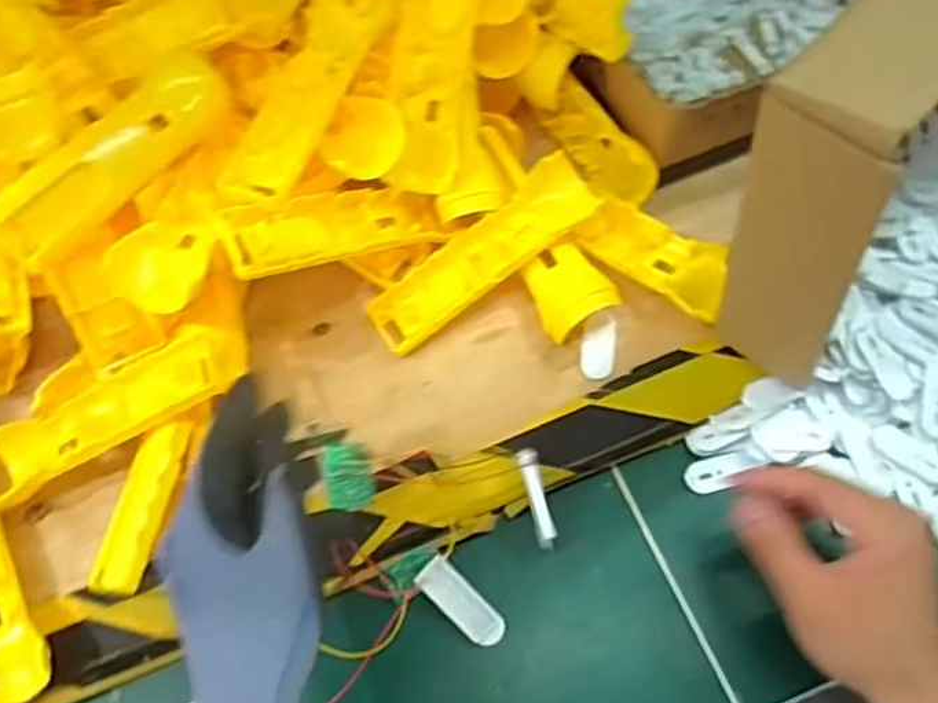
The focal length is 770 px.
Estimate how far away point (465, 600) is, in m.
0.436
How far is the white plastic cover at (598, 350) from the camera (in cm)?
49.3
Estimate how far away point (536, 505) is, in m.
0.438
